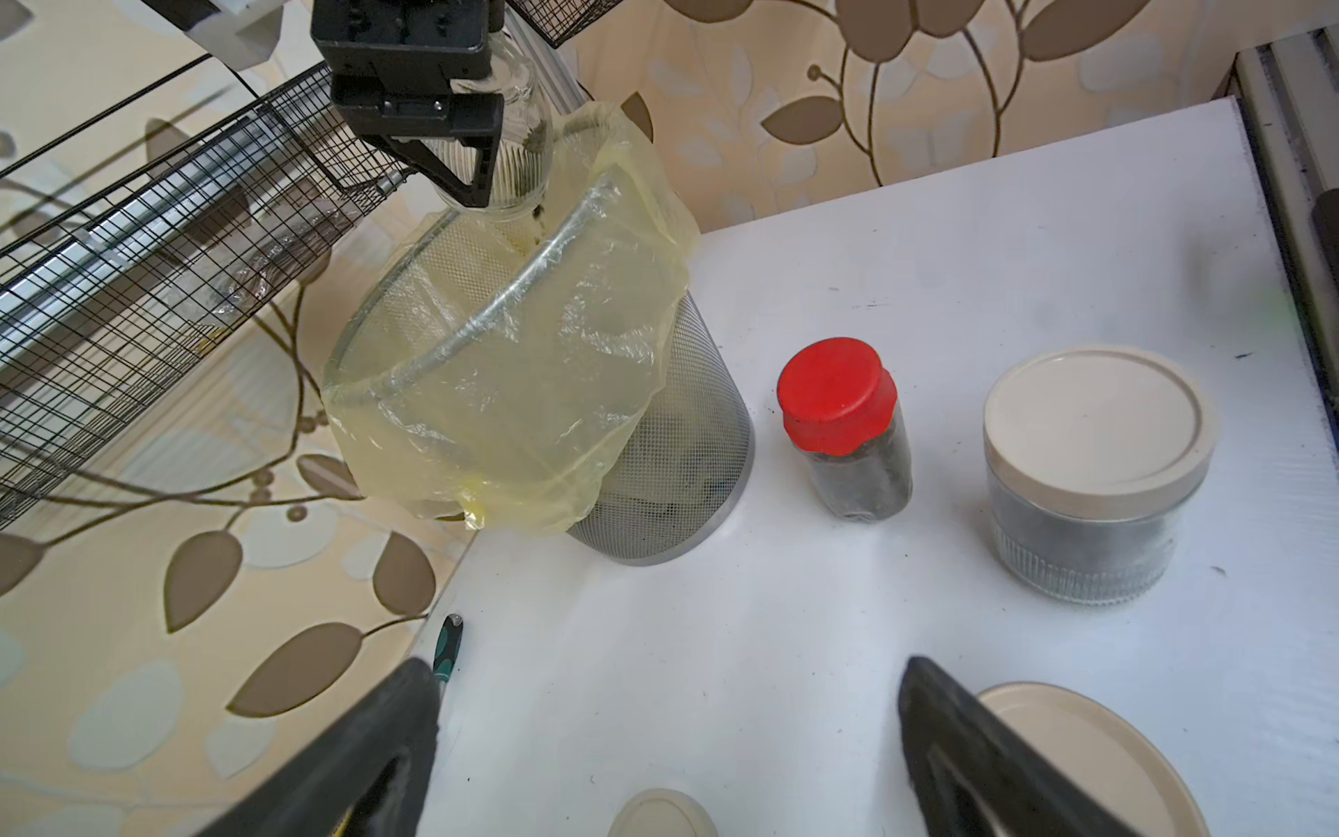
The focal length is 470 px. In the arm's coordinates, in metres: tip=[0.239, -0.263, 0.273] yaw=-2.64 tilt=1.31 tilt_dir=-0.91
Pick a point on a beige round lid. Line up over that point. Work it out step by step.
Beige round lid: pixel (1081, 736)
Where the gripper would land: (902, 836)
Offset right in the picture ≈ 0.094 m
Offset up in the picture ≈ 0.026 m
Picture right, in the arm's axes = (cos(yaw), sin(yaw)) = (cos(-2.64), sin(-2.64)) = (-0.877, -0.481)
Picture up, in the arm's axes = (-sin(yaw), cos(yaw)) = (0.481, -0.877)
Move = offset right * picture right + offset up * picture up = 0.094 * (-0.877, -0.481) + 0.026 * (0.481, -0.877) = (-0.070, -0.068) m
Goal = tip + move = (0.239, -0.263) + (-0.070, -0.068) = (0.169, -0.331) m
Distance to move = sqrt((-0.070)^2 + (-0.068)^2) = 0.098 m
Already lined up (within 0.02 m)? 0.098 >= 0.02, so no
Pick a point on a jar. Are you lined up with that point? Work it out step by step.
Jar: pixel (834, 388)
Where the gripper would land: (902, 836)
Offset right in the picture ≈ 0.047 m, after correcting for the viewing angle (in raw pixels, the point is left of the landing spot)
Offset up in the picture ≈ 0.181 m
Picture right, in the arm's axes = (cos(yaw), sin(yaw)) = (cos(-2.64), sin(-2.64)) = (-0.877, -0.481)
Picture up, in the arm's axes = (-sin(yaw), cos(yaw)) = (0.481, -0.877)
Move = offset right * picture right + offset up * picture up = 0.047 * (-0.877, -0.481) + 0.181 * (0.481, -0.877) = (0.046, -0.181) m
Goal = tip + move = (0.239, -0.263) + (0.046, -0.181) = (0.285, -0.444) m
Distance to move = sqrt(0.046^2 + (-0.181)^2) = 0.187 m
Lined up (within 0.02 m)? 0.187 >= 0.02, so no
